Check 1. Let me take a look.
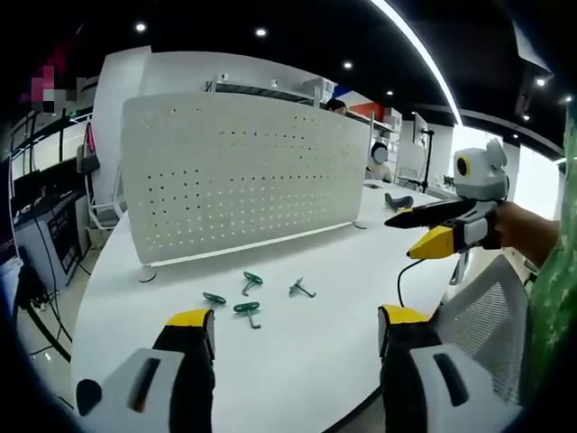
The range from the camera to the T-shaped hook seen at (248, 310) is 0.286 m.
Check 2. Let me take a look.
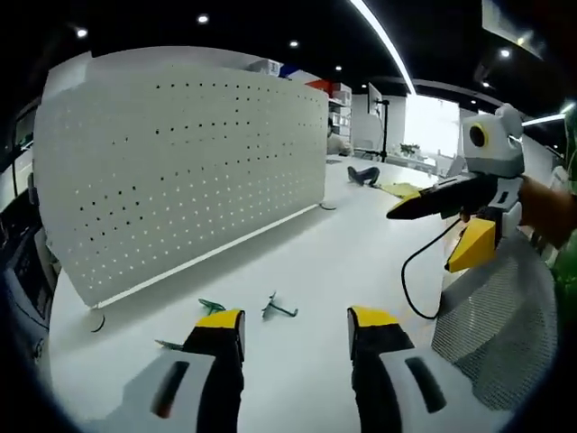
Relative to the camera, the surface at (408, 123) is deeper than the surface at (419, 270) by 3.792 m.
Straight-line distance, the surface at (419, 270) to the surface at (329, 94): 5.160 m.
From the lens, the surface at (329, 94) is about 4.131 m away.
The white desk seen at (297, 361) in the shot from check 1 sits 0.209 m from the camera.
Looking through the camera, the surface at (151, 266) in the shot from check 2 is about 0.268 m away.
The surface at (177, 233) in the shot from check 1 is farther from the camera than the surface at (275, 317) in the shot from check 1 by 0.079 m.
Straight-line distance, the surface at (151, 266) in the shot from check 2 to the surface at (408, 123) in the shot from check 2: 5.912 m.
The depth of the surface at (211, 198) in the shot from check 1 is 0.386 m.
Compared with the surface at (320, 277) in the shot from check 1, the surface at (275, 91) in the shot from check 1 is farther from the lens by 1.737 m.
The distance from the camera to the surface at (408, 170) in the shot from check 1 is 3.534 m.
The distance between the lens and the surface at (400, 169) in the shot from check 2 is 1.469 m.
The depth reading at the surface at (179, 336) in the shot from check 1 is 0.069 m.
